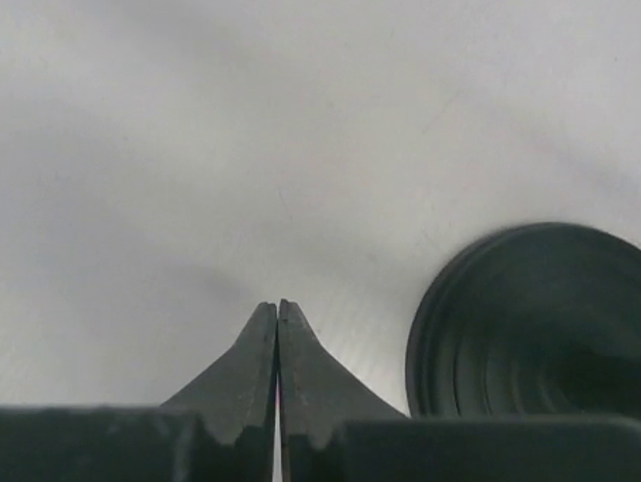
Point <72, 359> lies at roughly 18.3 centimetres from the camera.
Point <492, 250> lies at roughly 20.4 centimetres from the camera.
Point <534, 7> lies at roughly 23.4 centimetres from the camera.
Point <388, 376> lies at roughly 20.1 centimetres from the camera.
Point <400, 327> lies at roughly 20.4 centimetres from the camera.
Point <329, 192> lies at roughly 20.8 centimetres from the camera.
